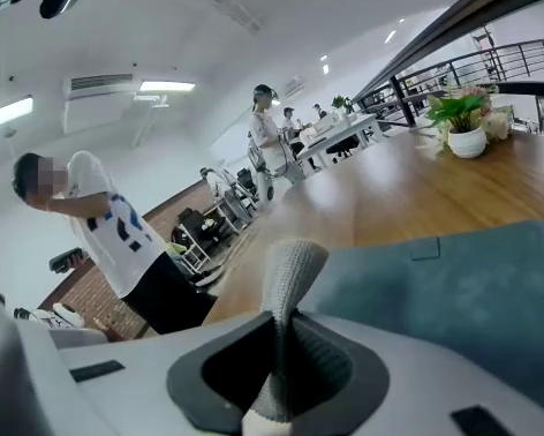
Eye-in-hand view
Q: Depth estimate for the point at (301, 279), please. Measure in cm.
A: Roughly 9.2 cm.
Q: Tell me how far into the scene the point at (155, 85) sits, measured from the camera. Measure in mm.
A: Roughly 1956 mm from the viewpoint.
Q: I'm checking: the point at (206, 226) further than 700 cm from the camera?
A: No.
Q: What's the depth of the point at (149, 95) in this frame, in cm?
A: Roughly 207.7 cm.
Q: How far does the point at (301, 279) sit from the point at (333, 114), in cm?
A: That's roughly 377.5 cm.
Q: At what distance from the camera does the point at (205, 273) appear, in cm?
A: Somewhere near 223.9 cm.
